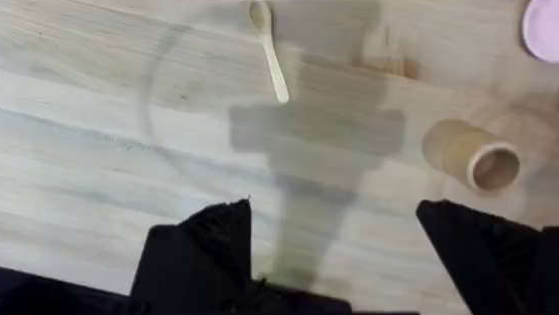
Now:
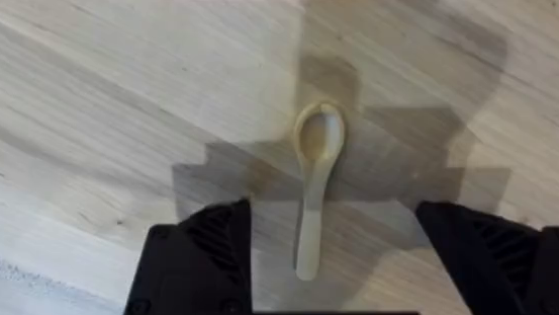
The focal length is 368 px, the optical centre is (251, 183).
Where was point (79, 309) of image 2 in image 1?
[174, 164]
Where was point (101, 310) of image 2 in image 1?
[185, 161]
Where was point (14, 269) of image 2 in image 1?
[139, 144]
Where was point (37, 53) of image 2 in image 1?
[135, 19]
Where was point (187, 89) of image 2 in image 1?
[197, 14]
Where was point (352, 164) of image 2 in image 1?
[283, 27]
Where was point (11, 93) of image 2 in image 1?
[127, 41]
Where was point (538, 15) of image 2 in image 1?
out of view
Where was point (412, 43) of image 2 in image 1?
out of view
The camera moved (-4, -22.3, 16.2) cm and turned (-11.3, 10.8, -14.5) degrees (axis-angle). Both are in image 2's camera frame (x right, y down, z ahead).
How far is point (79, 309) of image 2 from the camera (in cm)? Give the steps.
In image 1: (174, 164)
Lens distortion: small
Without the rotation = (174, 164) rotated by (11.3, -10.8, 14.5) degrees = (112, 56)
Parallax in y = 56 - 309 = -253 px
Pixels from centre = 56 - 183 = -127 px
Depth = (focal length * move down - pixels from centre * move ahead) / parallax = (368 * (-22.3) - (-127) * 16.2) / (-253) = (-8206.4 - (-2057.4)) / (-253) = -6149 / (-253) = 24.3 cm
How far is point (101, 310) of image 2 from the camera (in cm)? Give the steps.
In image 1: (185, 161)
Lens distortion: small
Without the rotation = (185, 161) rotated by (11.3, -10.8, 14.5) degrees = (125, 57)
Parallax in y = 57 - 310 = -253 px
Pixels from centre = 57 - 183 = -126 px
Depth = (focal length * move down - pixels from centre * move ahead) / parallax = (368 * (-22.3) - (-126) * 16.2) / (-253) = (-8206.4 - (-2041.2)) / (-253) = -6165.2 / (-253) = 24.4 cm
